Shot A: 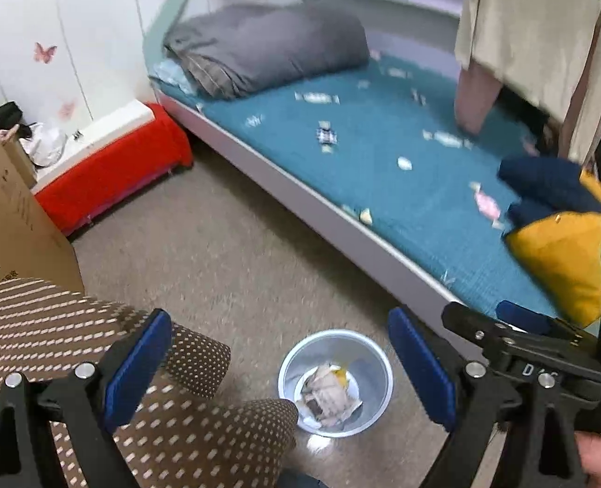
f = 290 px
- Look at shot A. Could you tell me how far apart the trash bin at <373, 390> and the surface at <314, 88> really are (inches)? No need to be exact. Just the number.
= 42
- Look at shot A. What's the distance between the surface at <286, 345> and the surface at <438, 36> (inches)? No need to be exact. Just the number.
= 63
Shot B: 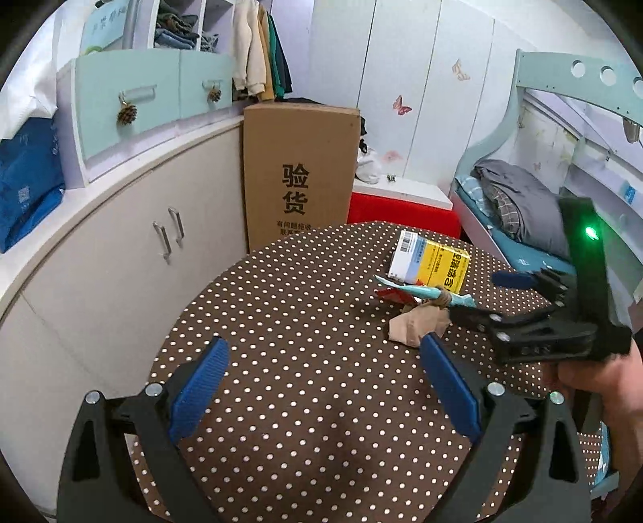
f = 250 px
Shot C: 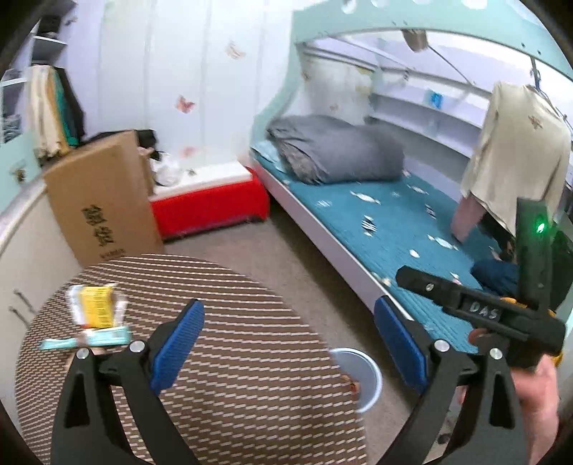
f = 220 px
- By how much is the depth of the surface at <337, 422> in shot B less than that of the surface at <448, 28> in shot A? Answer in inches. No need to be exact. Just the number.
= 32
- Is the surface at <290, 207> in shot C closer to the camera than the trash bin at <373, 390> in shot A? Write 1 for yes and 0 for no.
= 0
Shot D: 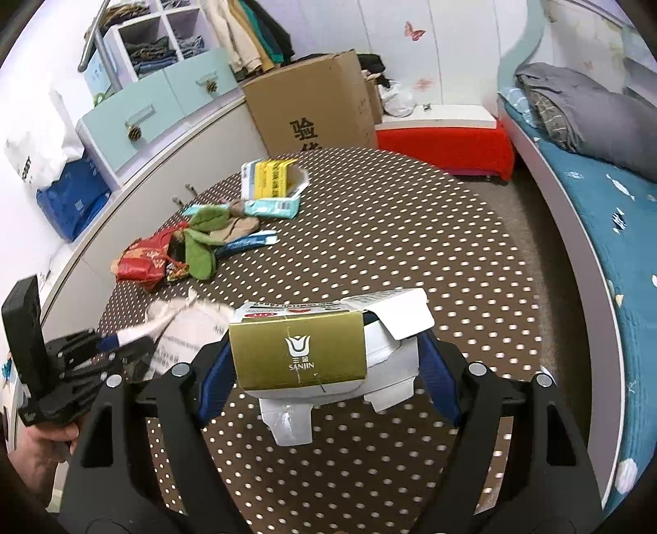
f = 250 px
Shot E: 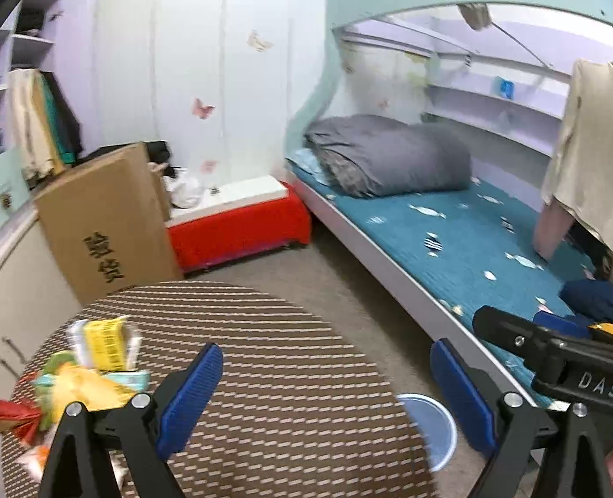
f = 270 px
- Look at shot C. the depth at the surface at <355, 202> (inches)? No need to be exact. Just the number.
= 43
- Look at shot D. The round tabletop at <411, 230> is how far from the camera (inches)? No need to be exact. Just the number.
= 9
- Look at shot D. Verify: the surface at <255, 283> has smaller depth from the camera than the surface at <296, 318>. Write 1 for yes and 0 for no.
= 0
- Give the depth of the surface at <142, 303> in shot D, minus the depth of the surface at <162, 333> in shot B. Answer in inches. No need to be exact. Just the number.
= -10
